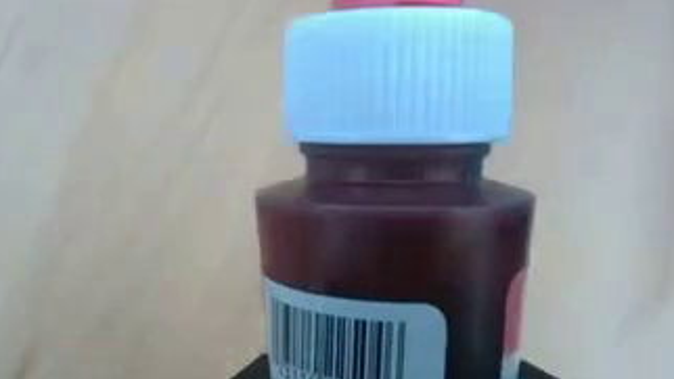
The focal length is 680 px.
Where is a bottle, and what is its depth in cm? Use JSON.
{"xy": [392, 233], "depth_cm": 7.3}
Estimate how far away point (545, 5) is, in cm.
18.6
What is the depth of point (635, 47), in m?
0.191
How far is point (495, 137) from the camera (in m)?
0.080
